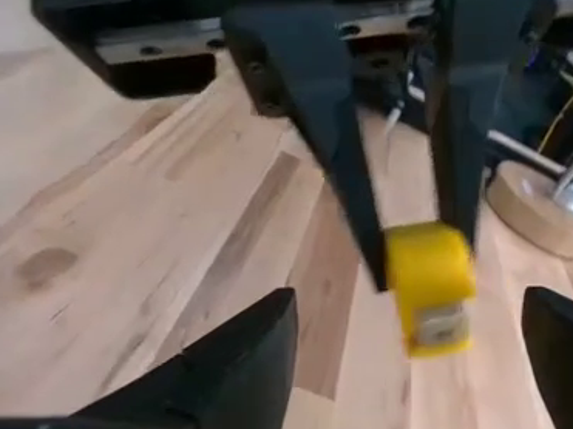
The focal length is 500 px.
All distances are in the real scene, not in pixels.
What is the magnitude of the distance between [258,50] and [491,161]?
1.821 feet

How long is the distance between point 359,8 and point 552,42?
0.077 metres

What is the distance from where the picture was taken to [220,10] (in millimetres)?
155

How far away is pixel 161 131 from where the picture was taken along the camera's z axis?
0.393 meters

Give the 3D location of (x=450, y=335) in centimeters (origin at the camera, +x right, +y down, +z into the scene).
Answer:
(3.8, 2.8, 11.2)

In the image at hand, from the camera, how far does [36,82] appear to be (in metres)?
0.382

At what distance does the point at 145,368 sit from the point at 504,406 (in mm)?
210

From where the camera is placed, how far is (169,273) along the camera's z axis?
11.14 inches

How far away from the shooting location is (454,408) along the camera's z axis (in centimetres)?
27.7

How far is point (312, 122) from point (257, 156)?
0.286 m

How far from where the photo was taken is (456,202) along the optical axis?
0.429 feet

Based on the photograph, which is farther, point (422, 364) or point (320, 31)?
point (422, 364)

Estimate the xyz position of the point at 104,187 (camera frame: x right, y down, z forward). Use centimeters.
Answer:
(-10.6, -1.6, 32.0)

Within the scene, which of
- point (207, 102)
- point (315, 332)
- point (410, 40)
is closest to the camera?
point (410, 40)

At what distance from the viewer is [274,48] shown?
0.433ft

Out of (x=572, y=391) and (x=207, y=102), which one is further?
(x=207, y=102)

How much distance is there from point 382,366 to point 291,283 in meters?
0.075

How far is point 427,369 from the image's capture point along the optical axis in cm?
29.3

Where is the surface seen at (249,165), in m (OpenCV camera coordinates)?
(-0.027, -0.038, 0.404)

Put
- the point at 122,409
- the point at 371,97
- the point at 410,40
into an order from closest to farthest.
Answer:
the point at 122,409 → the point at 410,40 → the point at 371,97

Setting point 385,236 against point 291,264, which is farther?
point 291,264

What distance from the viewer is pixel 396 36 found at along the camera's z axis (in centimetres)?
15.7

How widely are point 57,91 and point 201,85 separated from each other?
233mm
